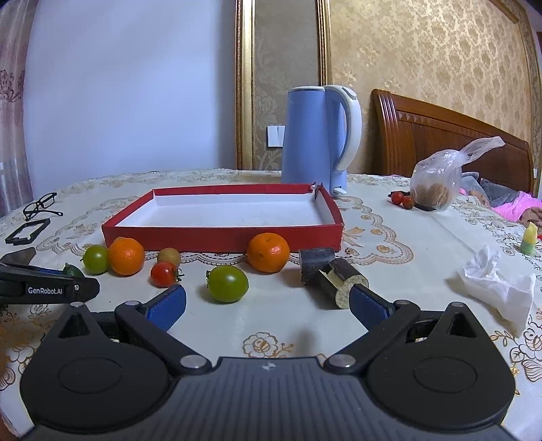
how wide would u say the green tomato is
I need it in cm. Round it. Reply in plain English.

Looks like 4cm.

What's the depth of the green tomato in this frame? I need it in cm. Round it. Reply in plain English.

I'd say 20cm.

